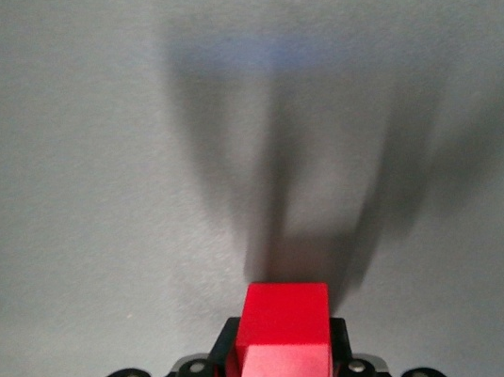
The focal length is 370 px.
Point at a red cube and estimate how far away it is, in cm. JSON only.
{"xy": [284, 337], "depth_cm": 13.6}
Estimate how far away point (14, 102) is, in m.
0.13
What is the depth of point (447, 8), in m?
0.12
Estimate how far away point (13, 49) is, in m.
0.12
